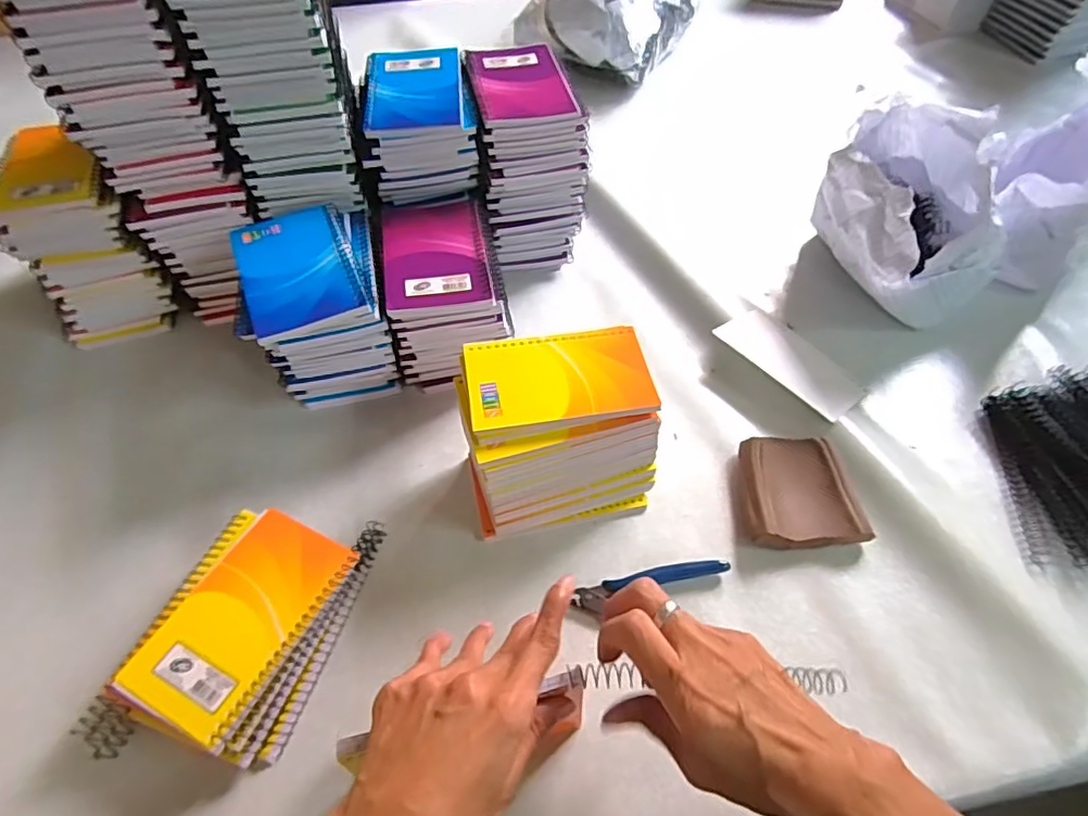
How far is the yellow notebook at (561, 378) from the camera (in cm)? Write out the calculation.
Opposite edges: (462, 393), (647, 363)
True span ≈ 13.4 cm
Apparent span = √((647 - 462)² + (393 - 363)²) = 187 px
Focal length ≈ 610 px
Depth = focal length · true span / apparent span = 610 · 13.4 / 187 = 43.7 cm
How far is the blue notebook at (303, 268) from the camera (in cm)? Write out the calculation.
Opposite edges: (250, 326), (376, 291)
True span ≈ 10.1 cm
Apparent span = √((376 - 250)² + (326 - 291)²) = 131 px
Depth = focal length · true span / apparent span = 610 · 10.1 / 131 = 47.0 cm
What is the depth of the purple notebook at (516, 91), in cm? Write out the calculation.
Opposite edges: (464, 53), (583, 115)
True span ≈ 12.0 cm
Apparent span = √((583 - 464)² + (115 - 53)²) = 134 px
Depth = focal length · true span / apparent span = 610 · 12.0 / 134 = 54.6 cm
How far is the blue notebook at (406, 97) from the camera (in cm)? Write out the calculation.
Opposite edges: (362, 100), (461, 101)
True span ≈ 8.7 cm
Apparent span = √((461 - 362)² + (101 - 100)²) = 99 px
Depth = focal length · true span / apparent span = 610 · 8.7 / 99 = 53.6 cm
